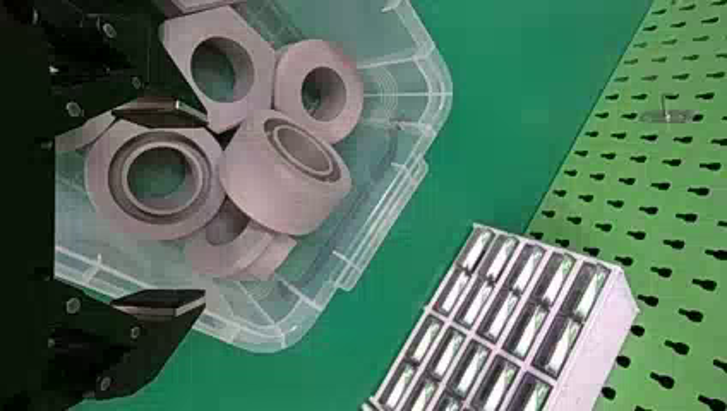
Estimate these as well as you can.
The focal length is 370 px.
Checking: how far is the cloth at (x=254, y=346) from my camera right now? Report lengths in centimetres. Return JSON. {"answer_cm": null}
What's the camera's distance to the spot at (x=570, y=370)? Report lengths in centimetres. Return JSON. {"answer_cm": 42.8}
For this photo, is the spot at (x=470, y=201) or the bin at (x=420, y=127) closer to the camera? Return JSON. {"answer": "bin at (x=420, y=127)"}
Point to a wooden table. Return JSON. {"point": null}
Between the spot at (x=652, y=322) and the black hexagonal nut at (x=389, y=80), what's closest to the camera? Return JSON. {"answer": null}
